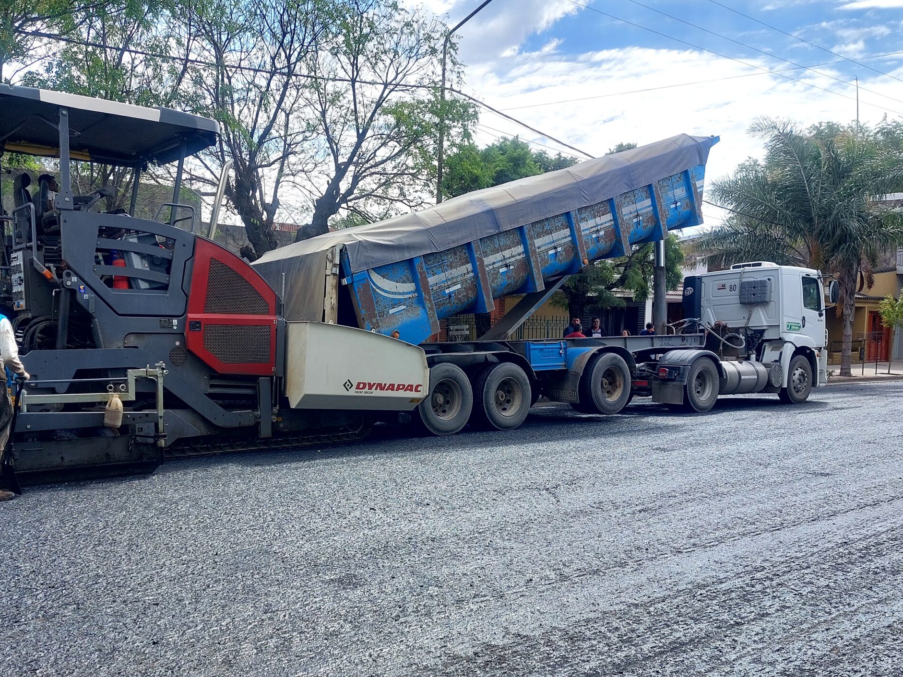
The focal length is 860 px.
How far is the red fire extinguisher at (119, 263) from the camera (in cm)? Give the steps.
Opposite edges: (117, 250), (119, 289)
Real size ~ 36.9 cm
Apparent size = sqrt((119 - 117)**2 + (289 - 250)**2) = 39 px
Depth = focal length * real size / apparent size = 860 * 36.9 / 39 = 813.7 cm
